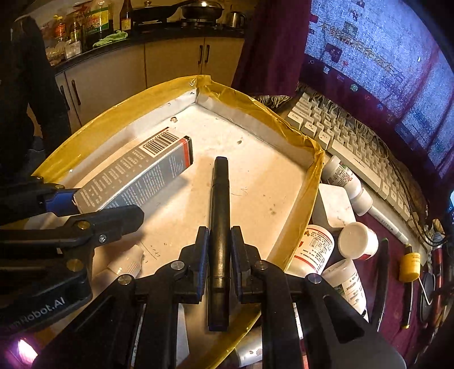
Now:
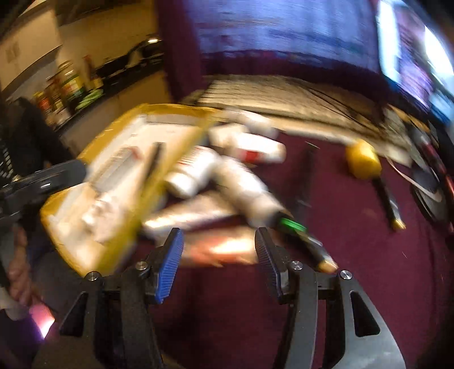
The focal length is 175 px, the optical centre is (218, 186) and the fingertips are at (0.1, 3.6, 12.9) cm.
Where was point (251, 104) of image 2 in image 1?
[343, 153]
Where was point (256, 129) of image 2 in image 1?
[356, 202]
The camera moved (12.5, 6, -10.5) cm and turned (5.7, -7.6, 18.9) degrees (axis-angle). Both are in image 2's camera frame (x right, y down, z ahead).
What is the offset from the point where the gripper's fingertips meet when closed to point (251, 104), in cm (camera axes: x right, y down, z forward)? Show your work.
Same point in image 1: (343, 153)
Lens distortion: too large to triangulate
Depth ~ 28.1 cm
Right of the camera ~ 5.8 cm
Down from the camera ~ -14.4 cm
From the fingertips = (right, down, depth) - fingertips = (5.8, -14.4, 28.1) - (0.1, 3.6, 12.9) = (5.7, -18.0, 15.2) cm
If I closed now, would that point be between the fingertips? no
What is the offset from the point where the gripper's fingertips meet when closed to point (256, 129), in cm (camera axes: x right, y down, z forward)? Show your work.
Same point in image 1: (356, 202)
Lens distortion: too large to triangulate
Depth ~ 23.8 cm
Right of the camera ~ 5.5 cm
Down from the camera ~ -8.2 cm
From the fingertips = (right, down, depth) - fingertips = (5.5, -8.2, 23.8) - (0.1, 3.6, 12.9) = (5.4, -11.8, 10.9) cm
If I closed now, would that point be between the fingertips? no
